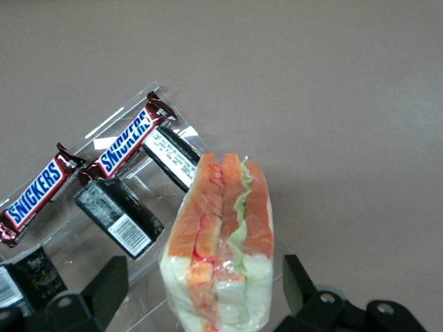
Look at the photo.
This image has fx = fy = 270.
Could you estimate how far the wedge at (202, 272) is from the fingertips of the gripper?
3.9 centimeters.
